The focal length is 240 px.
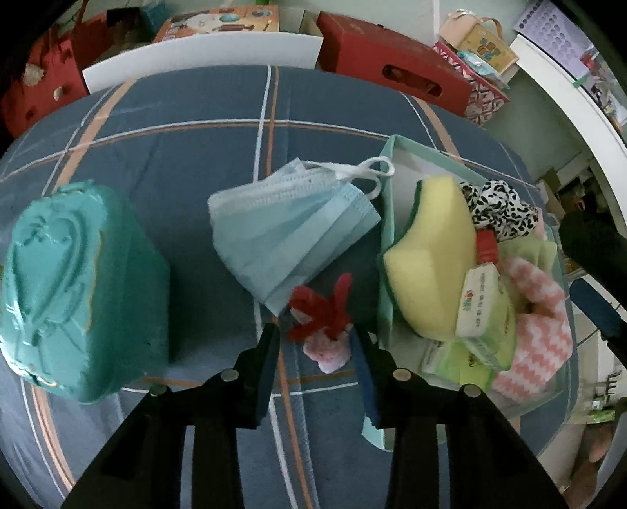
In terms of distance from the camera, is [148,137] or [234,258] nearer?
[234,258]

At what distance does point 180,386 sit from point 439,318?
149mm

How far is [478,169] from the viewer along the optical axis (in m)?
0.248

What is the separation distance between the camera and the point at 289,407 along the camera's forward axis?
0.407 ft

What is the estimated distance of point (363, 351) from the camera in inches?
3.78

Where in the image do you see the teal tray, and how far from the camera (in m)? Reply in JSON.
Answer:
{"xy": [386, 188], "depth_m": 0.158}

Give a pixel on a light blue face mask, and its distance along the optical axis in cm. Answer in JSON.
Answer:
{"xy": [286, 231], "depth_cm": 12.9}

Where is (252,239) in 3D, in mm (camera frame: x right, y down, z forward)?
(-33, -16, 127)

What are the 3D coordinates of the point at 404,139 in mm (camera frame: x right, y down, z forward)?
(78, -111, 173)

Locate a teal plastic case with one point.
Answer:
(75, 290)

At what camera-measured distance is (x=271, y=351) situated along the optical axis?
95 mm

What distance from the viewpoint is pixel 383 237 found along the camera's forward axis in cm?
15.7

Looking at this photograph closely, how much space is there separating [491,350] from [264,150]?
21.1 cm

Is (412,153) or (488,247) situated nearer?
(488,247)

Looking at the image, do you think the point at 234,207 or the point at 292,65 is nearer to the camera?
the point at 234,207

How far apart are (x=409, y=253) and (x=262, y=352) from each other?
7.7 cm

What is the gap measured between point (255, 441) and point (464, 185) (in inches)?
9.21

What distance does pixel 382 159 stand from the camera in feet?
0.490

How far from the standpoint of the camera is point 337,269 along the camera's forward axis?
0.511ft

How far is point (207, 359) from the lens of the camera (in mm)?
122
